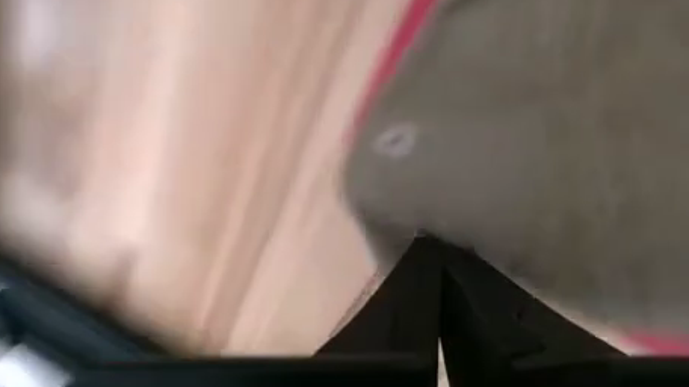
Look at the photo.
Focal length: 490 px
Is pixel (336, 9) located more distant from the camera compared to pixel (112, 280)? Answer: no
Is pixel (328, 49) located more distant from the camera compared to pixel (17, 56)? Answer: no
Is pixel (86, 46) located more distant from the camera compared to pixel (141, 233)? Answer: no
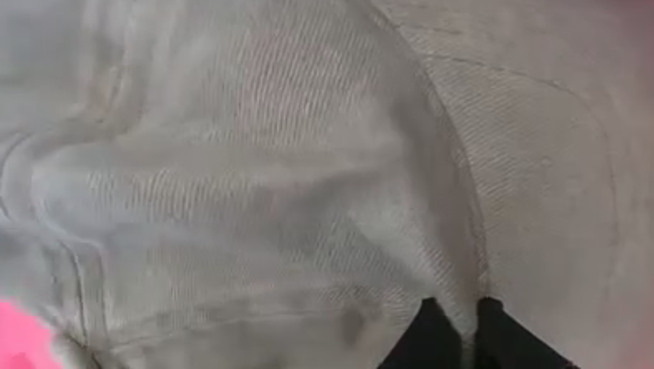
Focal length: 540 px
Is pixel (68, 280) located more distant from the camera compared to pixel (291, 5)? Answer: yes
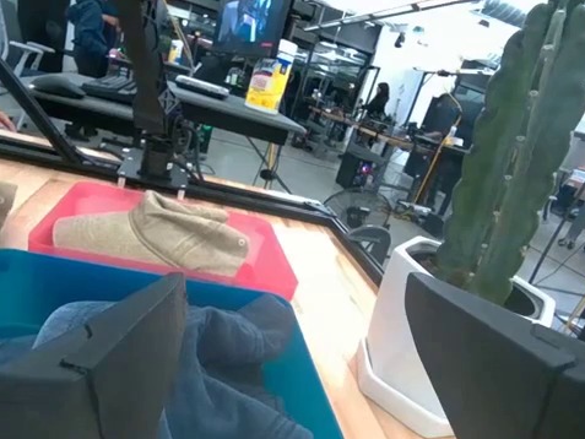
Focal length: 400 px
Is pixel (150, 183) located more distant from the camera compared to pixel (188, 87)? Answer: no
